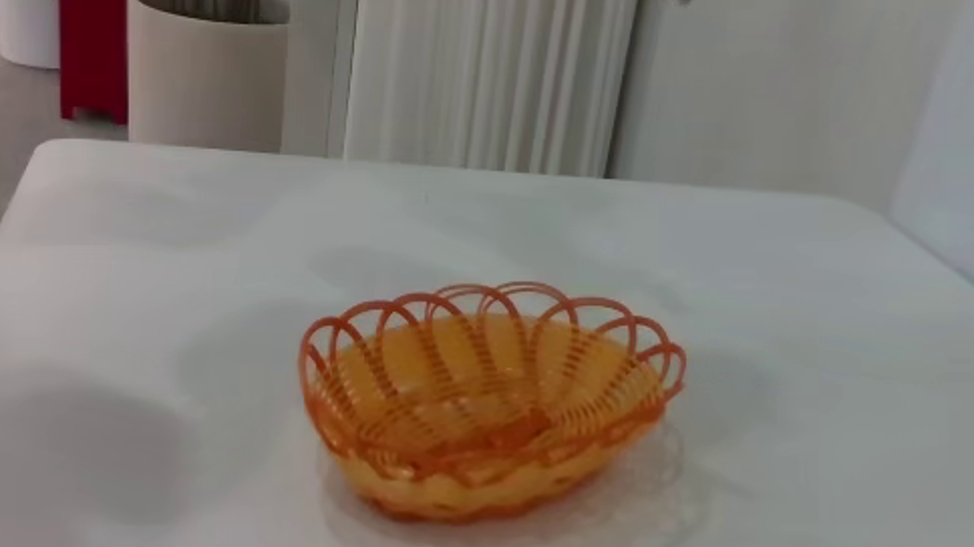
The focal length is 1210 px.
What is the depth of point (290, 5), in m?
2.16
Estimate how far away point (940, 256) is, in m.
0.83
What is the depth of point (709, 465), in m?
0.53
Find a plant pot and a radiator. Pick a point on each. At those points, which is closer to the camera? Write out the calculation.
Plant pot: pixel (200, 63), depth: about 213.8 cm
Radiator: pixel (483, 23), depth: about 161.2 cm
Depths: 161.2 < 213.8
Closer to the camera: radiator
